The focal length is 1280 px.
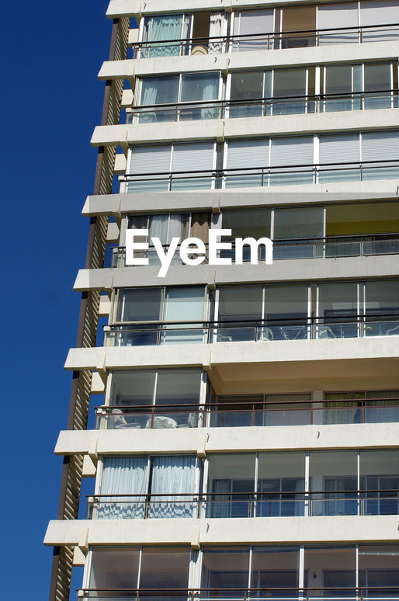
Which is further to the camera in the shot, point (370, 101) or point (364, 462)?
point (370, 101)

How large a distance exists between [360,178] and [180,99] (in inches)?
322

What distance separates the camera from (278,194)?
46.5 metres

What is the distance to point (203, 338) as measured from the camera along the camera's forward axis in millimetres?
44409

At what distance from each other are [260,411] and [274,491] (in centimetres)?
281

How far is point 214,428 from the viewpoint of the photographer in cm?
4241

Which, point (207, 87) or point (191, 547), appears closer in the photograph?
point (191, 547)

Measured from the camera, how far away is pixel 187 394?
43.7 meters

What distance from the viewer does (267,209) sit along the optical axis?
153ft

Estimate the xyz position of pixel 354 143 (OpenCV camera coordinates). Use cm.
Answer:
(579, -588, 4776)

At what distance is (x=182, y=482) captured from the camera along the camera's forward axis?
4191cm

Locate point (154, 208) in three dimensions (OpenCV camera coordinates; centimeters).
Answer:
(-165, -340, 4720)

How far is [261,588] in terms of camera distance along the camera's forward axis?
3967cm

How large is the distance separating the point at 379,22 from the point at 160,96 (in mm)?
9225

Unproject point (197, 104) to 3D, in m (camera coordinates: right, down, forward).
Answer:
(-0.07, -7.66, 49.82)

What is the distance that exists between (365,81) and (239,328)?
11.6 metres

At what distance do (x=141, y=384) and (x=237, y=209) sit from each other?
759cm

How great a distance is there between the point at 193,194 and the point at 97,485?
1144 centimetres

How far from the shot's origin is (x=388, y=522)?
3950cm

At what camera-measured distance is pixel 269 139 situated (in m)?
48.4
